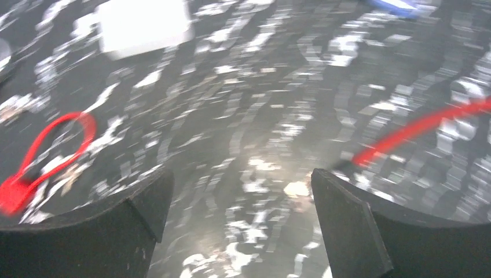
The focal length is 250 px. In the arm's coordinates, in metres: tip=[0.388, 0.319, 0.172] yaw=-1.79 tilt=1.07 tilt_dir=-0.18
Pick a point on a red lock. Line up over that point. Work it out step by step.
Red lock: at (52, 145)
Spot straight below the gripper: (251, 183)
Gap right in the image ≈ -0.255 m
Gap up in the image ≈ 0.049 m
Image right, in the arm's axes = (cos(yaw), sin(yaw)) = (cos(-1.79), sin(-1.79)) = (-0.217, -0.976)
Image up, in the arm's axes = (-sin(yaw), cos(yaw)) = (0.976, -0.217)
Move = gap right × image right + gap up × image up = -0.255 × (-0.217, -0.976) + 0.049 × (0.976, -0.217) = (0.103, 0.238) m
Target = tip + move = (0.388, 0.319) + (0.103, 0.238) = (0.491, 0.557) m
Length of the move = √(0.103² + 0.238²) = 0.259 m
Already lined up (within 0.02 m)? 0.259 ≥ 0.02, so no
